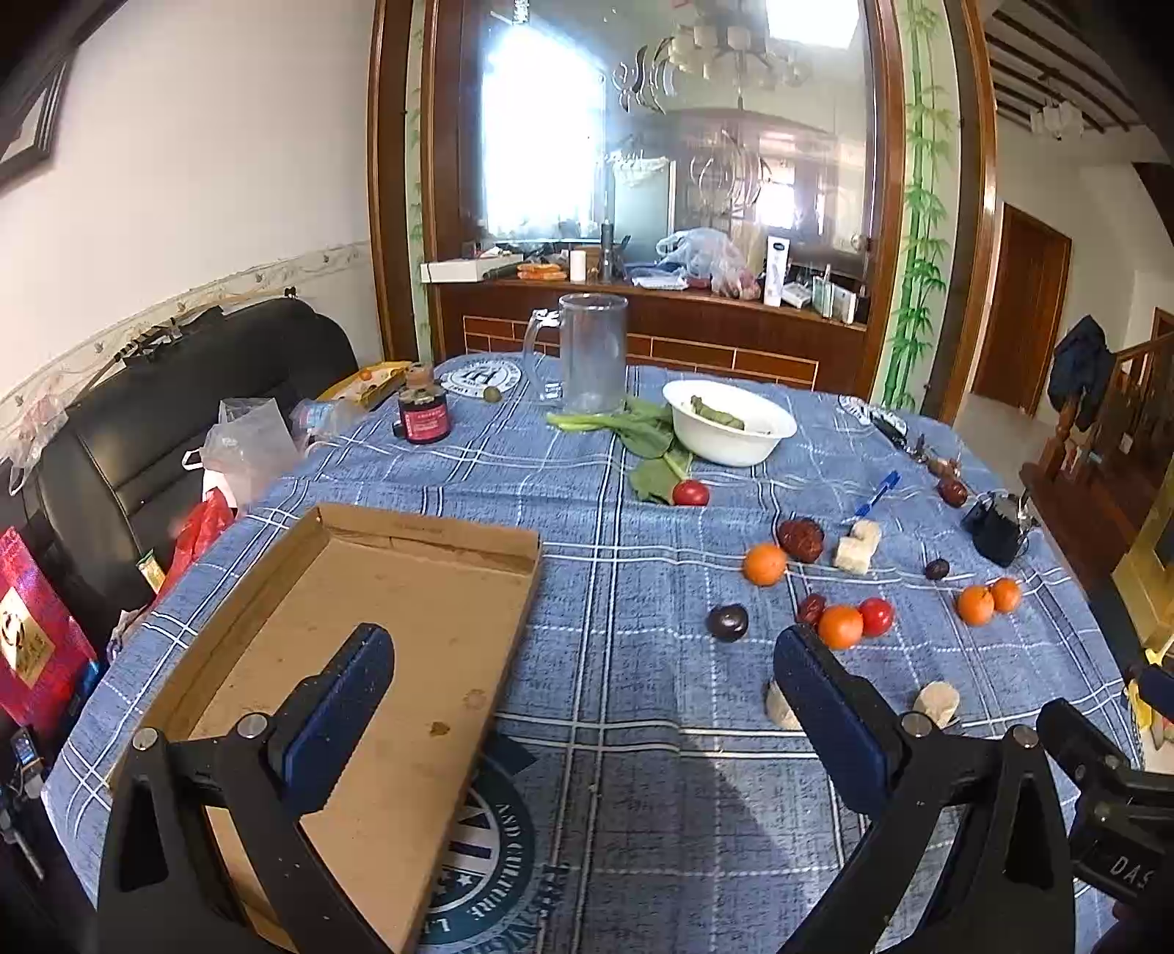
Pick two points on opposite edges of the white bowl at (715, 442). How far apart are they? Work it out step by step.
Actual size ≈ 11.4 cm
Edges: (670, 406), (778, 442)
Size in the image = √((778 - 670)² + (442 - 406)²) = 114 px
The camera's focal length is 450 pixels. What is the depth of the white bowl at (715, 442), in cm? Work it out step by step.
Distance from the camera = focal length · actual size / size in the image = 450 · 11.4 / 114 = 45.0 cm
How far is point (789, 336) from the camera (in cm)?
90.8
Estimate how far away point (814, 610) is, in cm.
28.0
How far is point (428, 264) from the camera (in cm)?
113.0
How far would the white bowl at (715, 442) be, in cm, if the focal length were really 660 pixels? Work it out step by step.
Distance from the camera = focal length · actual size / size in the image = 660 · 11.4 / 114 = 66.0 cm
